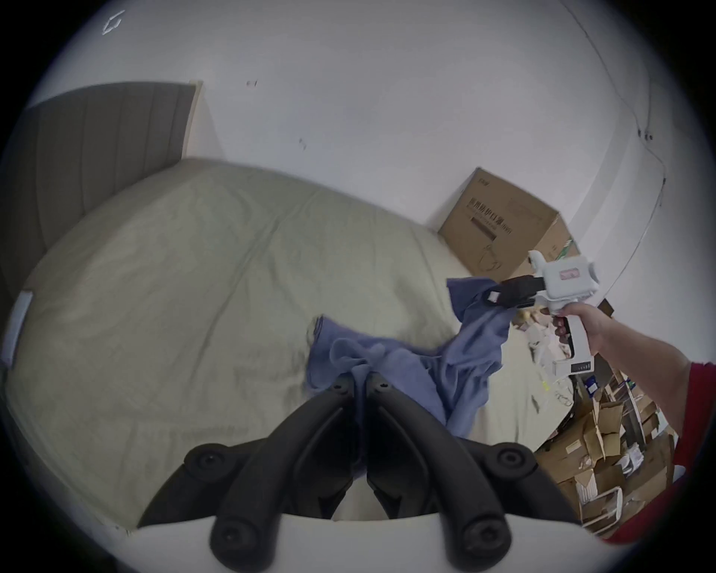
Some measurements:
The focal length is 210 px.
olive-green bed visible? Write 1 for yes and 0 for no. 1
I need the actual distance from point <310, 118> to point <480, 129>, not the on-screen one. Approximately 89.6cm
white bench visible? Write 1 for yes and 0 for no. 0
